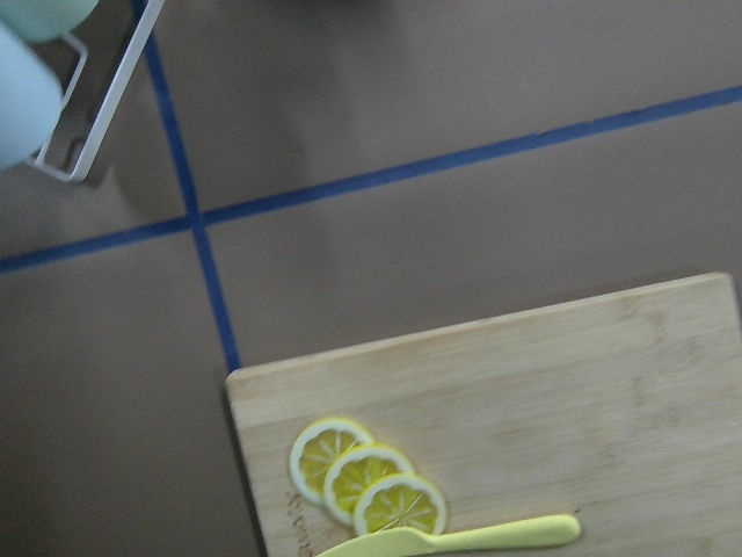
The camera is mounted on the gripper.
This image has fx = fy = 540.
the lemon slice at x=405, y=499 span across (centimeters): 3.5
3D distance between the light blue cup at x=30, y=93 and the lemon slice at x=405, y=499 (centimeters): 31.7
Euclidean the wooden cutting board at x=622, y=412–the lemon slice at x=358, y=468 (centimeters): 17.5
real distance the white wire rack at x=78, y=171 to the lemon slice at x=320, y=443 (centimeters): 24.8
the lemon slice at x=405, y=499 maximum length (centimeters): 5.7
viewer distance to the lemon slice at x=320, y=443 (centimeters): 35.6
